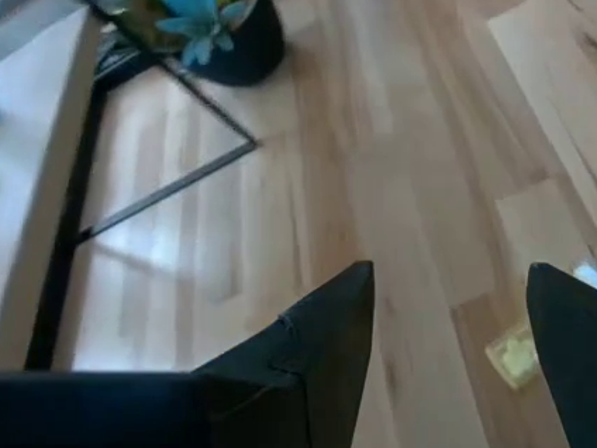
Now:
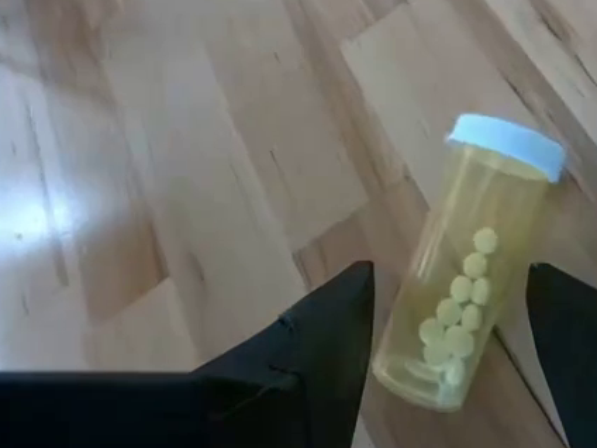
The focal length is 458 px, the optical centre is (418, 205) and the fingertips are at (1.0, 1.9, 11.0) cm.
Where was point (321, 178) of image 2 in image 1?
[471, 271]
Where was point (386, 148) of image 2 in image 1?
[513, 261]
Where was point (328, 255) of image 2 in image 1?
[470, 316]
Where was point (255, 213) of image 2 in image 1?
[429, 283]
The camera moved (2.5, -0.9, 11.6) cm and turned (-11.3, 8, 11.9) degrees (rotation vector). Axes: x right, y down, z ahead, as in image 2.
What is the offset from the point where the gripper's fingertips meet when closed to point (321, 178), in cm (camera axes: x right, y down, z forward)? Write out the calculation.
Match in image 1: (471, 271)
Lens distortion: small
Without the rotation = (471, 271) rotated by (11.3, -8, -11.9) degrees = (410, 175)
Shift in x = 410 - 321 = 89 px
Pixels from centre = 410 - 418 = -8 px
Depth = (focal length · move right - pixels from centre · move ahead) / shift = (458 · 2.5 - (-8) · 11.6) / 89 = (1145 - (-92.8)) / 89 = 1237.8 / 89 = 13.9 cm
Right of the camera = (x - centre x) · depth / focal length = (321 - 418) · 13.9 / 458 = -2.9 cm
Down from the camera = (y - centre y) · depth / focal length = (178 - 205) · 13.9 / 458 = -0.8 cm
Offset = (right, down, depth) - fingertips = (-2.9, -0.8, 13.9) - (1.0, 1.9, 11.0) = (-3.9, -2.7, 2.9) cm
Between the fingers? no
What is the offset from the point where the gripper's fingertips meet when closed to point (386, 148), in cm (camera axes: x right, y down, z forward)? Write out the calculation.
Match in image 1: (513, 261)
Lens distortion: small
Without the rotation = (513, 261) rotated by (11.3, -8, -11.9) degrees = (448, 157)
Shift in x = 448 - 386 = 62 px
Pixels from centre = 448 - 418 = 30 px
Depth = (focal length · move right - pixels from centre · move ahead) / shift = (458 · 2.5 - 30 · 11.6) / 62 = (1145 - 348) / 62 = 797 / 62 = 12.9 cm
Right of the camera = (x - centre x) · depth / focal length = (386 - 418) · 12.9 / 458 = -0.9 cm
Down from the camera = (y - centre y) · depth / focal length = (148 - 205) · 12.9 / 458 = -1.6 cm
Offset = (right, down, depth) - fingertips = (-0.9, -1.6, 12.9) - (1.0, 1.9, 11.0) = (-1.9, -3.5, 1.9) cm
Between the fingers? no
